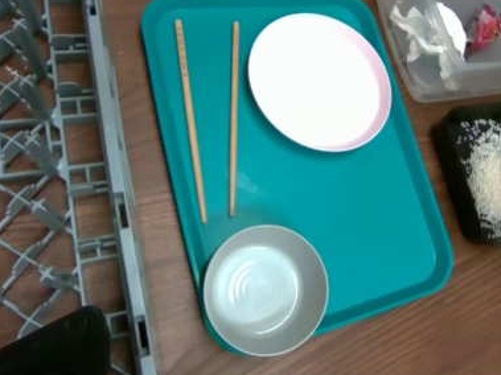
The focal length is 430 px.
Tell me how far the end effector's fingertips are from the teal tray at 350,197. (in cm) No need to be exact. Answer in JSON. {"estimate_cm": 42}
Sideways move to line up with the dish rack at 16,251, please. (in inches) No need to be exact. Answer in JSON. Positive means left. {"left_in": 10}
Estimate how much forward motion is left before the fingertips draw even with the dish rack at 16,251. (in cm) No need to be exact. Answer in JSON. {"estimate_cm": 22}
